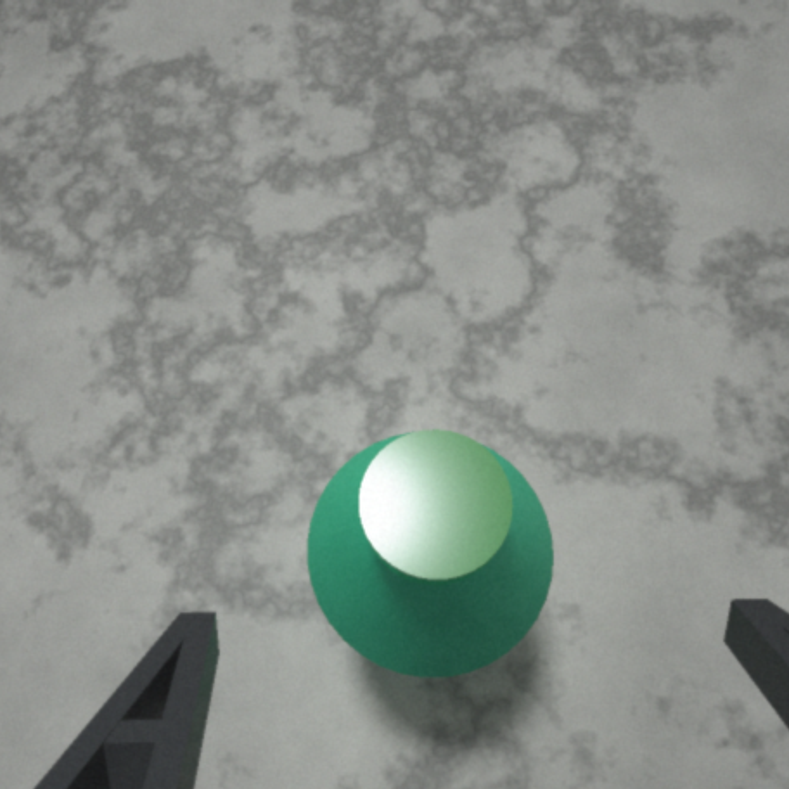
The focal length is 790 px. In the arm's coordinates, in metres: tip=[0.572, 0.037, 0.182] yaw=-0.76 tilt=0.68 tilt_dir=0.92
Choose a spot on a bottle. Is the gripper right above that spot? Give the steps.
Bottle: at (429, 538)
Going straight down, the gripper lands at: (445, 643)
Offset right in the image ≈ -0.004 m
Offset up in the image ≈ 0.018 m
Image right, in the arm's axes = (cos(yaw), sin(yaw)) = (cos(-0.76), sin(-0.76)) = (0.725, -0.689)
Image up, in the arm's axes = (-sin(yaw), cos(yaw)) = (0.689, 0.725)
Move = offset right × image right + offset up × image up = -0.004 × (0.725, -0.689) + 0.018 × (0.689, 0.725) = (0.010, 0.016) m
Target = tip + move = (0.572, 0.037) + (0.010, 0.016) = (0.582, 0.053) m
Distance to move = √(0.010² + 0.016²) = 0.019 m
Lined up (within 0.02 m)? 0.019 < 0.02, so yes
